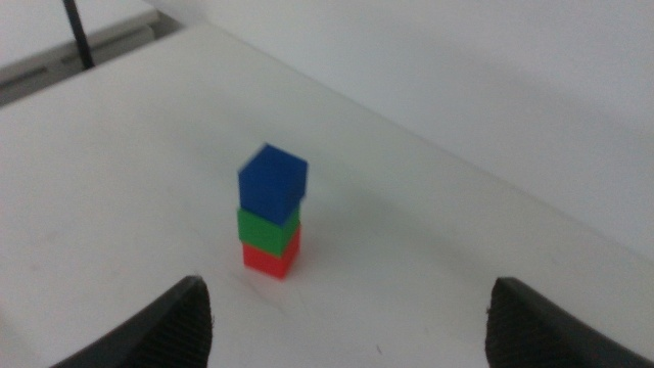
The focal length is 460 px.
Operator: Set the gripper width for the blue cube near <273, 174>: how wide is it in millimetres?
Robot: 68 mm.
Operator: Give the 3D distance separating the green cube near <269, 236> and the blue cube near <273, 174>. Measure in millimetres.
Robot: 74 mm.
Operator: camera to the green cube near <269, 236> distance pls
Measure in millimetres.
Robot: 478 mm.
Operator: Which has more distance from the camera: the thin dark pole near <83, 37> or the blue cube near <273, 174>?
Robot: The thin dark pole.
